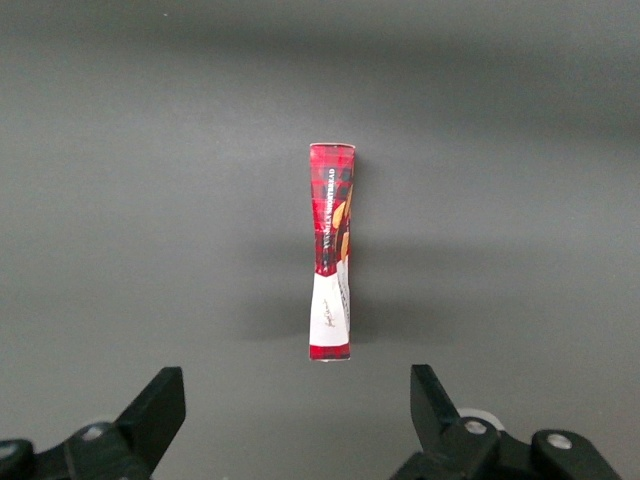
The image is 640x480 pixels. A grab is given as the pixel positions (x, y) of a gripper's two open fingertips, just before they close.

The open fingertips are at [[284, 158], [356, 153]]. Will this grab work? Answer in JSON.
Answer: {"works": false, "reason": "off_balance"}

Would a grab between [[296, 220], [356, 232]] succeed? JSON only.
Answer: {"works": true}

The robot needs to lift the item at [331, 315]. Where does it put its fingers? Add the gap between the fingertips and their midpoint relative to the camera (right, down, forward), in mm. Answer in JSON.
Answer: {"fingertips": [[305, 253], [346, 253]], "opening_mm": 41, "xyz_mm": [3, 8, 393]}

